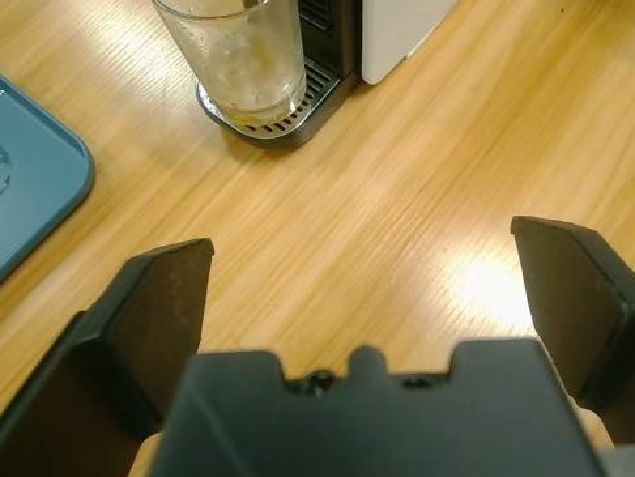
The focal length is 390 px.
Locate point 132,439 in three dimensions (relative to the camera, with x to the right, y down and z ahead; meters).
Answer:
(-0.039, 0.043, 0.085)

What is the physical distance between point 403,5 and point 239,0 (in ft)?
0.342

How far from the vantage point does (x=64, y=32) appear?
343mm

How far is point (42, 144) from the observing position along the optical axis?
0.994 ft

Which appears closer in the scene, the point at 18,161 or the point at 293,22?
the point at 293,22

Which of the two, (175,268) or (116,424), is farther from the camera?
(175,268)

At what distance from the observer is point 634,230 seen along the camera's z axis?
0.244 metres

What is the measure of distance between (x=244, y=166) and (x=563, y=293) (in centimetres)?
23.7

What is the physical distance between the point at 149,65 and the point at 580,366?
34.7cm

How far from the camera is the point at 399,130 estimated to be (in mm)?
287

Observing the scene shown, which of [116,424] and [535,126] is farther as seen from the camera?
[535,126]

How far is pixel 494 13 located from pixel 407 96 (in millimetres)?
111

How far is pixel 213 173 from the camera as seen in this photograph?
0.287 m

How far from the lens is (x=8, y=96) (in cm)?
32.1

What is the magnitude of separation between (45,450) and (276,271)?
0.639ft

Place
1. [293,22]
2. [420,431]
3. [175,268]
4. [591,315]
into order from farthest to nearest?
[293,22] > [175,268] > [591,315] > [420,431]

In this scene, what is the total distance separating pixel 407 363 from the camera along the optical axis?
22.9 centimetres

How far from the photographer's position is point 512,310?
0.234m

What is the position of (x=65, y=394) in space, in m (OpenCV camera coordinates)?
(-0.043, 0.027, 0.070)

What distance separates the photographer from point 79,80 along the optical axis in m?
0.325

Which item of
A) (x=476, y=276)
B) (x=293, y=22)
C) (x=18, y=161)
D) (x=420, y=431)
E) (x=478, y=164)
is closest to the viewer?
(x=420, y=431)

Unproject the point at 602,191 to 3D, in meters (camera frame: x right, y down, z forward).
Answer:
(0.201, -0.034, 0.256)

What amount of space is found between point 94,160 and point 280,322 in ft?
0.584
